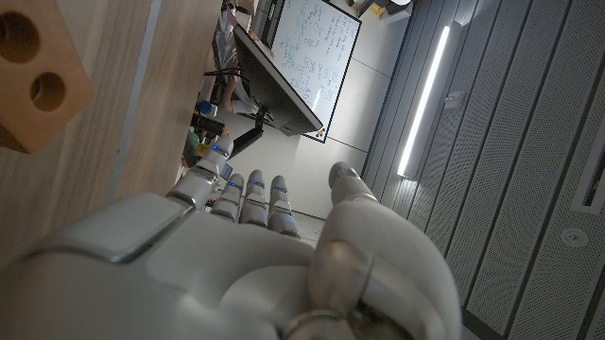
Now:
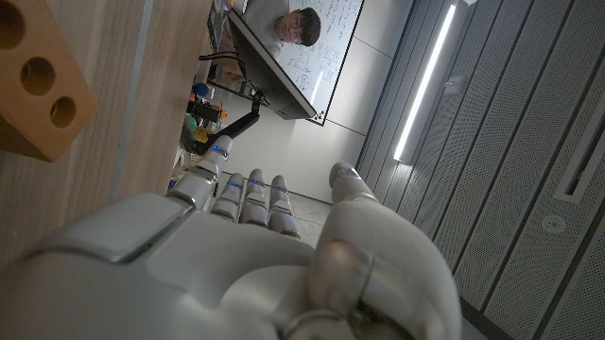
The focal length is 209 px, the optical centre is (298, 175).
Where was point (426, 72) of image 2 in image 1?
[425, 88]
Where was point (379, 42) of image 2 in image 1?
[376, 63]
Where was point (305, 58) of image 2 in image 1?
[306, 78]
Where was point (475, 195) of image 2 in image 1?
[485, 208]
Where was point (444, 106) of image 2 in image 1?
[446, 121]
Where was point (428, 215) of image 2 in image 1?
[437, 231]
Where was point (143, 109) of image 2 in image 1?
[146, 114]
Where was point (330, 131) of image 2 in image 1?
[332, 149]
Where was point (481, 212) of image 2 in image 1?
[494, 227]
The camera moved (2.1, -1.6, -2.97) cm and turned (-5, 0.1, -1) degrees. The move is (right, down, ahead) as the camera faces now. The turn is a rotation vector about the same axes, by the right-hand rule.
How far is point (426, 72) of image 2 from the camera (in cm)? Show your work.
Match in image 1: (425, 88)
Lens distortion: small, but non-square pixels can throw off triangulation
Depth by eye ≈ 172.0 cm
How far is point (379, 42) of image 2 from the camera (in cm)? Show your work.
Match in image 1: (376, 63)
Lens distortion: small, but non-square pixels can throw off triangulation
Depth by eye ≈ 228.5 cm
